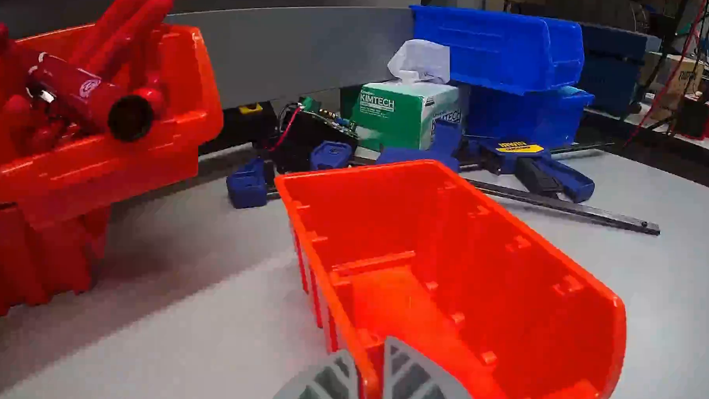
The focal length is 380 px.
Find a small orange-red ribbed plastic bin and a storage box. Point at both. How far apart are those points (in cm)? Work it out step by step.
Small orange-red ribbed plastic bin: pixel (413, 258), depth ≈ 27.0 cm
Storage box: pixel (511, 52), depth ≈ 37.0 cm
Difference in the image plane ≈ 23.5 cm
Depth difference = 37.0 - 27.0 = 10.0 cm
Distance = √(difference in the image plane² + depth difference²) = √(23.5² + 10.0²) = 25.5 cm
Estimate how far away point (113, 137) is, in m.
0.14
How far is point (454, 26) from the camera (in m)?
0.40
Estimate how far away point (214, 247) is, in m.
0.28
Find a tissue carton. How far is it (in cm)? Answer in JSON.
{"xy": [392, 112], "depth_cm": 41.8}
